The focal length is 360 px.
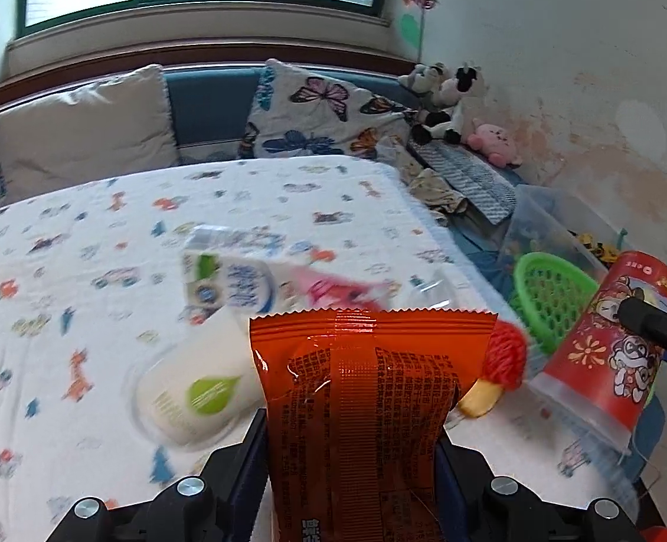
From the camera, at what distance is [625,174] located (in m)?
0.798

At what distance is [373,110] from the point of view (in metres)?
1.224

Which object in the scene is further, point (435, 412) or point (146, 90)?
point (146, 90)

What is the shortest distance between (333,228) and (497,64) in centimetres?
124.0

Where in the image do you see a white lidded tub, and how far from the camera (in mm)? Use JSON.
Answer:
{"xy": [198, 391], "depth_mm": 188}

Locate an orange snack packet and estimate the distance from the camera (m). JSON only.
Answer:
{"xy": [362, 445], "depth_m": 0.092}

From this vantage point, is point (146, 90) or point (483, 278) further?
point (146, 90)

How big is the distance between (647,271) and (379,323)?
0.649ft

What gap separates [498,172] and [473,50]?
62.2cm

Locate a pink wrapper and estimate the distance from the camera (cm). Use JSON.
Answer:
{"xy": [339, 288], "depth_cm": 24.6}

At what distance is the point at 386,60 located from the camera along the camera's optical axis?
1514mm

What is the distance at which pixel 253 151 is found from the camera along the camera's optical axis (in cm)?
113.5

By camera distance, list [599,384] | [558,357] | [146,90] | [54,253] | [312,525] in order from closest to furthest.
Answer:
[312,525] < [599,384] < [558,357] < [54,253] < [146,90]

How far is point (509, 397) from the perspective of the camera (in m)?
0.292

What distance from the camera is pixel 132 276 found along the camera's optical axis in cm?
33.5

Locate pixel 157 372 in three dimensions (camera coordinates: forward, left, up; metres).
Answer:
(0.196, 0.108, -0.058)

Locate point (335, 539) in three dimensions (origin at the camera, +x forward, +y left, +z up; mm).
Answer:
(80, 0, -73)

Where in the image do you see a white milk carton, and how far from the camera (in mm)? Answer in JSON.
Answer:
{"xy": [232, 284], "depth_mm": 300}

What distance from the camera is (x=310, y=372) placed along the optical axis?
0.102m

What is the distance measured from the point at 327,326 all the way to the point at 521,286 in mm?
359

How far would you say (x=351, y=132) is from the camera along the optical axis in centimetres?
119.4

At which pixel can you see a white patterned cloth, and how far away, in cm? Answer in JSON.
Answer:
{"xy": [49, 456], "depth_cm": 18.1}

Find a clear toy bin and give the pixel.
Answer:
[557,225]
